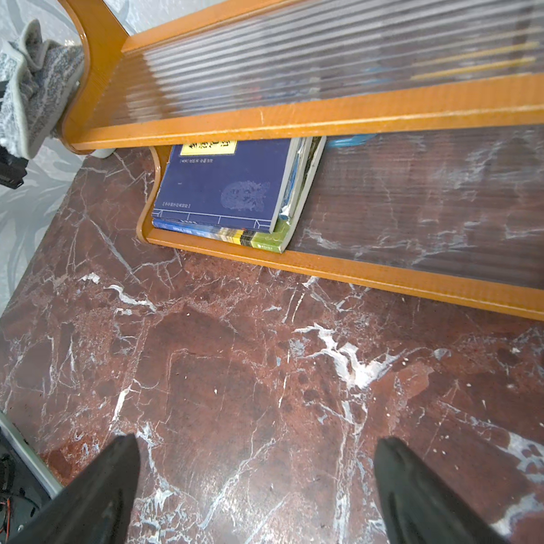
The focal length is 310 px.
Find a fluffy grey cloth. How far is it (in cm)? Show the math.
Position in the image: (39, 66)
Edges: (0, 143), (52, 40)
Size in pixels = √((52 - 0)² + (143 - 40)²) = 115 px
True size ≈ 11.4 cm
Depth = focal length × true size / size in pixels = 310 × 11.4 / 115 = 30.7 cm
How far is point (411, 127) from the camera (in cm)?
16.2
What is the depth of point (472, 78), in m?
0.15
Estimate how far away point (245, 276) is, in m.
0.36
